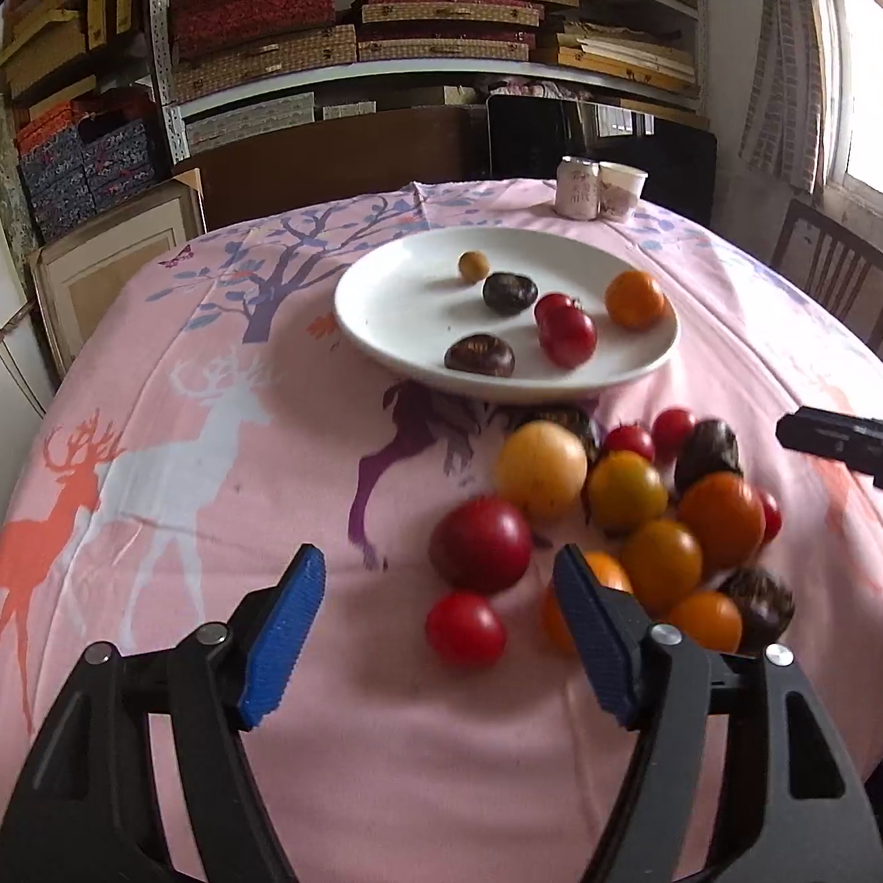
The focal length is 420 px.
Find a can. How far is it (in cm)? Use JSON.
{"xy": [578, 176], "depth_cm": 46.5}
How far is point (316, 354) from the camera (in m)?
0.293
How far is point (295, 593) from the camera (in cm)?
9.2
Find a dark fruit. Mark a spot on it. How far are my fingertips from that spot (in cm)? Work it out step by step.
Where the fingertips would meet: at (437, 556), depth ≈ 13.1 cm
Dark fruit: at (479, 547), depth ≈ 15.1 cm
Ahead = object depth - fingertip depth = 15.1 - 13.1 = 2.0 cm
Right of the fingertips ≈ 1.6 cm
Down from the fingertips ≈ 0.2 cm
Straight-line distance = √(ahead² + right² + down²) = √(2.0² + 1.6² + 0.2²) = 2.6 cm
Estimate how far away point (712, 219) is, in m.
1.281
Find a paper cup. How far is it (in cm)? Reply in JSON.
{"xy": [619, 182], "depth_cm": 46.6}
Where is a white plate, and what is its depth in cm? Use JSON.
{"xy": [404, 305], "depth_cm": 31.7}
